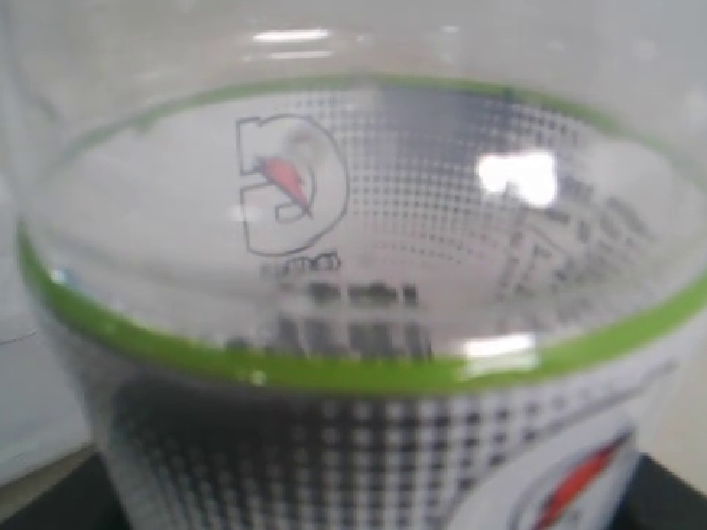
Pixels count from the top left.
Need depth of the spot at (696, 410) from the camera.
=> Somewhere near 25.1 cm.
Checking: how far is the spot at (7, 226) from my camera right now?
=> Roughly 34.1 cm.
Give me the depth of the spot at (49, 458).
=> 22.8 cm, roughly.
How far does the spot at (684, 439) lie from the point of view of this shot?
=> The spot at (684, 439) sits about 24.0 cm away.
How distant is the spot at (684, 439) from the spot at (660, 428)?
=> Straight line: 0.8 cm.
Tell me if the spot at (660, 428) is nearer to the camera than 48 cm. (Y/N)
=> Y
